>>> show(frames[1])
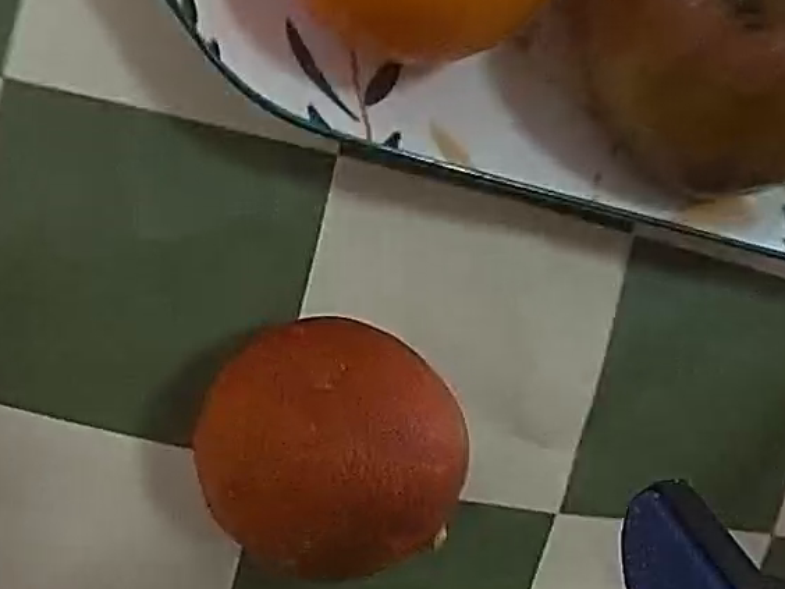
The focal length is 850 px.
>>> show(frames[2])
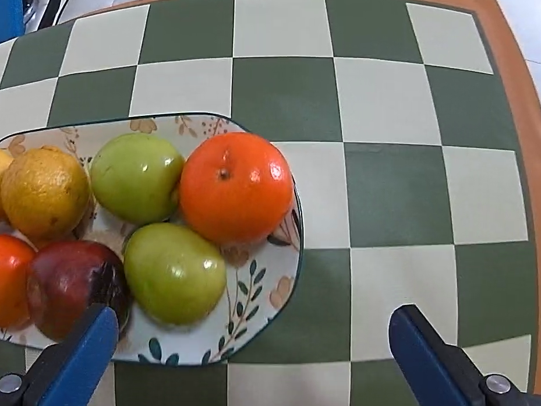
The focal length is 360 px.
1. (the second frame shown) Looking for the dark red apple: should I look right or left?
left
